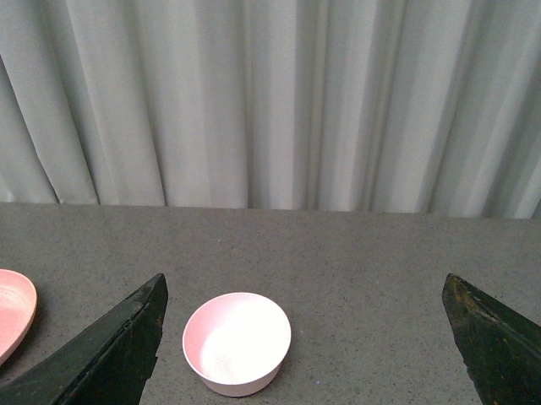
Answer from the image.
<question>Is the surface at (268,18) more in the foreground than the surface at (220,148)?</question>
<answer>Yes.</answer>
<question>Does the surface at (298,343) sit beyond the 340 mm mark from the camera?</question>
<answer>Yes.</answer>
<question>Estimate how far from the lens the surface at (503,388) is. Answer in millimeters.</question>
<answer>77 mm.</answer>
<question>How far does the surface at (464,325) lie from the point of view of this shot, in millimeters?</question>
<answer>89 mm.</answer>
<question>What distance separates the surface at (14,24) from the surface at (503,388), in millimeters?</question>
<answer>697 mm.</answer>
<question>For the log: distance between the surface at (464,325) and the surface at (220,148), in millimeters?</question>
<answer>574 mm.</answer>
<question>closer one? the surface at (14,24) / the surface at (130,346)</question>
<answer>The surface at (130,346).</answer>
